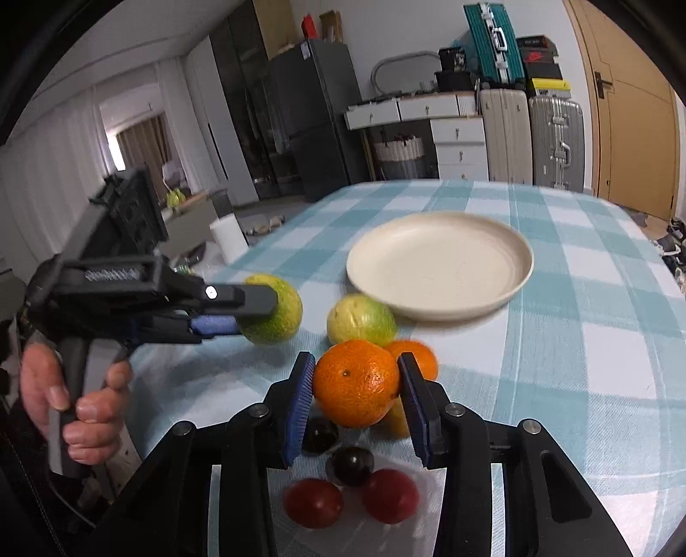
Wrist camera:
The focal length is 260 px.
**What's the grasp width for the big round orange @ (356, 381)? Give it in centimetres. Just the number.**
3.8

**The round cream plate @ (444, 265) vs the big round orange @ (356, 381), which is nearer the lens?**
big round orange

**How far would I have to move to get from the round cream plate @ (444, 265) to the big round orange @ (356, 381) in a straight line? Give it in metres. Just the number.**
0.205

